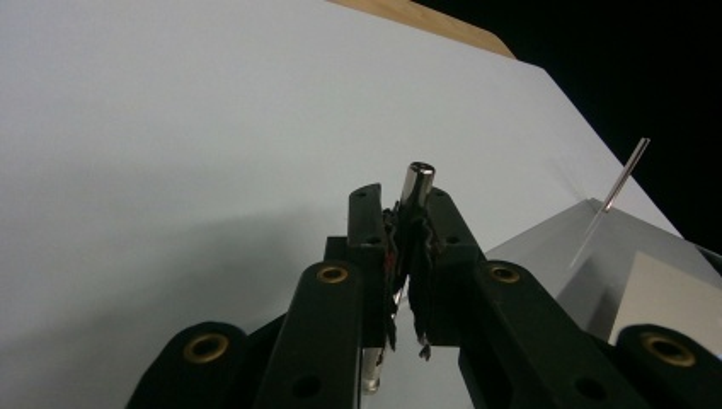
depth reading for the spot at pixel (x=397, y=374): 0.11 m.
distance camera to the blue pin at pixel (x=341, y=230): Not found.
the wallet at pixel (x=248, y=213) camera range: Not in frame.
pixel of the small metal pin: (x=418, y=181)
